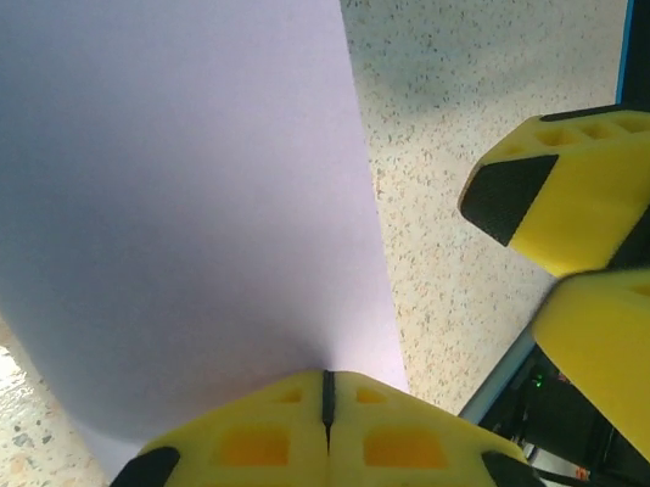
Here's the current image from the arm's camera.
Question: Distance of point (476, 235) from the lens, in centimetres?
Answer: 30.2cm

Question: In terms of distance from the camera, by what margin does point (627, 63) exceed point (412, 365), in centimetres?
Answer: 27.8cm

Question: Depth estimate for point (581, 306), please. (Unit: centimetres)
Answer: 8.2cm

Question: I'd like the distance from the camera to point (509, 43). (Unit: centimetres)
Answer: 28.1cm

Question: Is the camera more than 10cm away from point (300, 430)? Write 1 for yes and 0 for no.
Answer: 0

